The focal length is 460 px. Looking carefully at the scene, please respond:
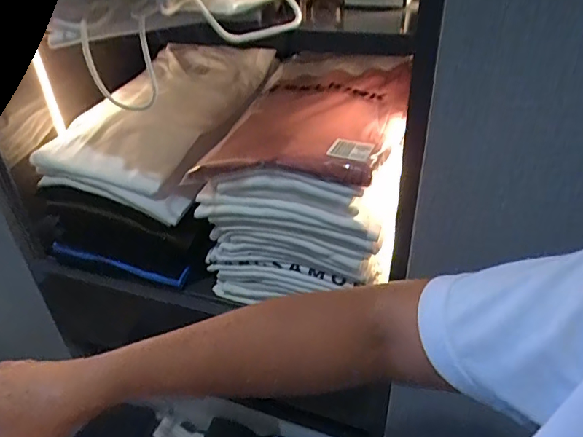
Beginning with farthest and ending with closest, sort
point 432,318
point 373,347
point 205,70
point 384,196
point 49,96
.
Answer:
point 205,70 > point 49,96 > point 384,196 > point 373,347 > point 432,318

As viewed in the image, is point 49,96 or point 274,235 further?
point 49,96

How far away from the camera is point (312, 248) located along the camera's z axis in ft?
1.694

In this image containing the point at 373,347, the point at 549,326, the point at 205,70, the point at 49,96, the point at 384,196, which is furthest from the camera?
the point at 205,70

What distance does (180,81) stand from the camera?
27.54 inches

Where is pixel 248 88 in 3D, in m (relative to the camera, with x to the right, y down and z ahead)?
(-0.068, -0.205, 0.729)

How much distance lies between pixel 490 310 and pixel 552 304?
0.034 meters

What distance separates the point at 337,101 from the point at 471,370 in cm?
36.0

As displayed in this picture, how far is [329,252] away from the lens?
0.511m

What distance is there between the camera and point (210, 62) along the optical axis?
2.485 feet

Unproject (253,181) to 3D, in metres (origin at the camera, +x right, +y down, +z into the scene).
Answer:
(-0.041, -0.040, 0.499)

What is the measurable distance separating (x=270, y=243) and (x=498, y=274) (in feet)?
0.983

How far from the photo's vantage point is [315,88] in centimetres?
58.7

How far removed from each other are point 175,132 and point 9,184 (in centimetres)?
25.4

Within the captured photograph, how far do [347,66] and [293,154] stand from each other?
0.680ft

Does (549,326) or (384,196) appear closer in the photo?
(549,326)

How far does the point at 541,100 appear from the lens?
1.077 ft

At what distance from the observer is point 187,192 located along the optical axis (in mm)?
572

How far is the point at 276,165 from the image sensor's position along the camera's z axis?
1.541ft

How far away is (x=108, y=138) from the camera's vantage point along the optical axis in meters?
0.612

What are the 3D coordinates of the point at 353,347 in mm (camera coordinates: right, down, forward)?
(43, 91, 325)

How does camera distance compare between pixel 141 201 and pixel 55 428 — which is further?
pixel 141 201

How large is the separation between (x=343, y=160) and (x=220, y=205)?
6.60 inches
